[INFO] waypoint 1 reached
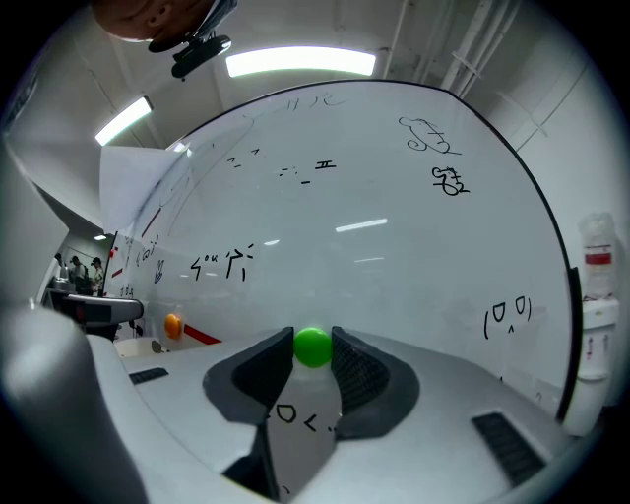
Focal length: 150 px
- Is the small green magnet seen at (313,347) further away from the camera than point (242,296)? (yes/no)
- no
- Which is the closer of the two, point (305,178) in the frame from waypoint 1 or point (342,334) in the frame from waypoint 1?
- point (342,334) in the frame from waypoint 1
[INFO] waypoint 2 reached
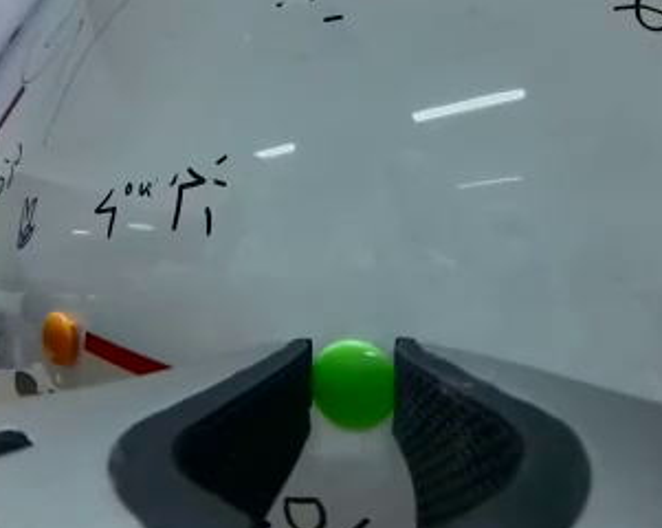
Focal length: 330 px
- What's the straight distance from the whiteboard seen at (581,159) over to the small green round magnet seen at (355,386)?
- roughly 11.8 centimetres
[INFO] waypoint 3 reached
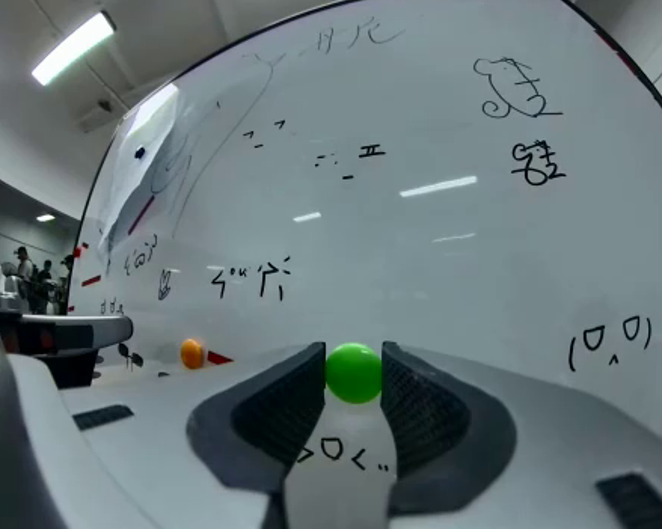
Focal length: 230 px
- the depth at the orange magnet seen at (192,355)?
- roughly 20.8 centimetres
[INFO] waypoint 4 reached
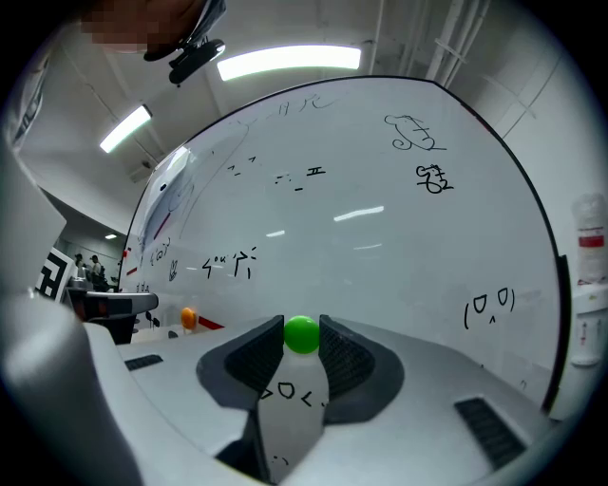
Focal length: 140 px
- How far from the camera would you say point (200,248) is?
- roughly 19.0 centimetres
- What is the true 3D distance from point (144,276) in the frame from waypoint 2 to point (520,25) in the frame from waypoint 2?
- roughly 21.5 centimetres
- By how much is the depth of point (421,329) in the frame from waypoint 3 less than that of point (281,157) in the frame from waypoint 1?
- 2.7 centimetres
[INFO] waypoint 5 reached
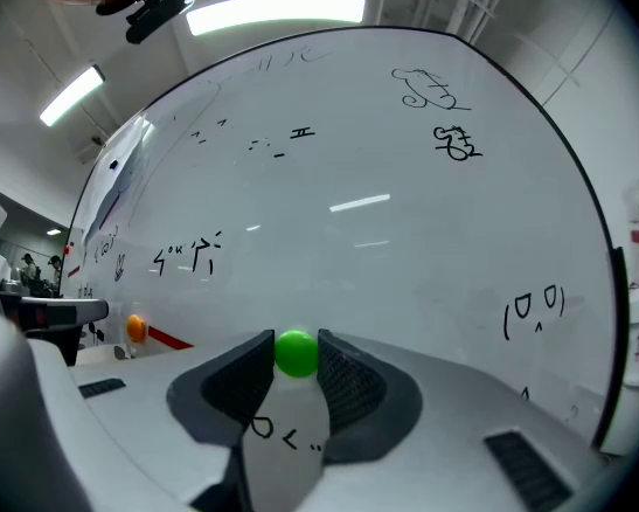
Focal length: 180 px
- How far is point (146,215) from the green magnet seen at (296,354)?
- roughly 23.5 centimetres
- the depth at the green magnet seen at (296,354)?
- roughly 10.8 centimetres
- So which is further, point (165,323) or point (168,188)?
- point (168,188)
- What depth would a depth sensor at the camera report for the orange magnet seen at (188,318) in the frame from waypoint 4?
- roughly 15.1 centimetres
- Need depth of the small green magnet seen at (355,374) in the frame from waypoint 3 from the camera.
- roughly 11.1 centimetres
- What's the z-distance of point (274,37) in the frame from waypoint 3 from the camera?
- roughly 30.1 centimetres
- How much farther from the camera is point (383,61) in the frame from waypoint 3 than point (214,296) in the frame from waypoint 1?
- 7.2 centimetres
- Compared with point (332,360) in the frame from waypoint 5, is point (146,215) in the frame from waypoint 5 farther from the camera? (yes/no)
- yes
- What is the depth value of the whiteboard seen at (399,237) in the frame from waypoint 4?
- roughly 12.4 centimetres
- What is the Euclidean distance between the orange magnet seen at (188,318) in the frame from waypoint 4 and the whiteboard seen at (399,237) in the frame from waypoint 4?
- roughly 27.2 centimetres
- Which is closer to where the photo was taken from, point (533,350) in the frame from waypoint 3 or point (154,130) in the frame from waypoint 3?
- point (533,350) in the frame from waypoint 3
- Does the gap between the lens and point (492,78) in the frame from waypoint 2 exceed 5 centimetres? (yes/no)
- yes
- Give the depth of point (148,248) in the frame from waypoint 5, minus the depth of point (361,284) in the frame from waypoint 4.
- 2.2 centimetres
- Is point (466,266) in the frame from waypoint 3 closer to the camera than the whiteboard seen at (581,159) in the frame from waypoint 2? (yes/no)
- no
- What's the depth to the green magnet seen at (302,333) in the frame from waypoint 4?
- roughly 10.3 centimetres
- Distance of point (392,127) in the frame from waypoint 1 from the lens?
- roughly 16.8 centimetres
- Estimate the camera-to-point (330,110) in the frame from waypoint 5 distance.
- roughly 15.1 centimetres
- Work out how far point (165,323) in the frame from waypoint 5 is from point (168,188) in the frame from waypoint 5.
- roughly 15.6 centimetres
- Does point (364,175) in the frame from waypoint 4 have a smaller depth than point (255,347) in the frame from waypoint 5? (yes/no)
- no
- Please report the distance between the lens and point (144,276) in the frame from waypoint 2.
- roughly 15.7 centimetres
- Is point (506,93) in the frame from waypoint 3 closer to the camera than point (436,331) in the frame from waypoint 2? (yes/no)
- no
